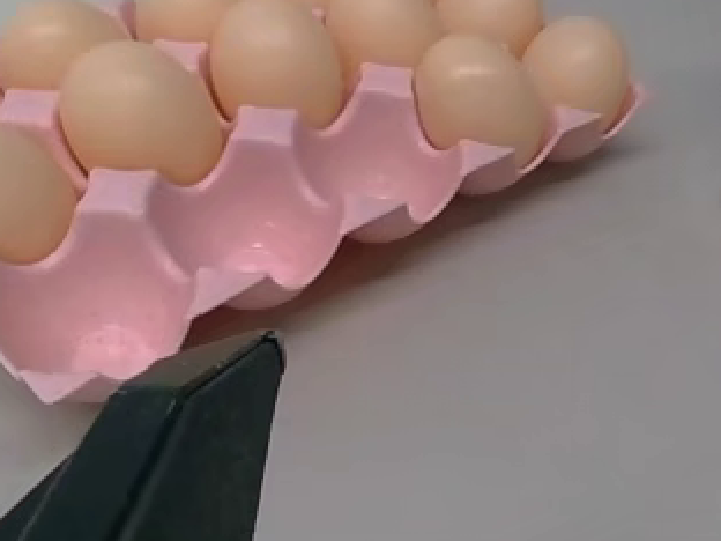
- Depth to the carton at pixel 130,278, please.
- about 247 mm
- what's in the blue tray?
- the tray is pink, and it holds eggs
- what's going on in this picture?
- a dark gripper finger is in front of a pink tray partly filled with light brown eggs on a plain grey surface.
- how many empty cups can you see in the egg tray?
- three empty cups
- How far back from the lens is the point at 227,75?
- about 281 mm
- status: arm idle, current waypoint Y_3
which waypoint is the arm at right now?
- the arm is at waypoint Y_3.
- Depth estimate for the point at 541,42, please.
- about 316 mm
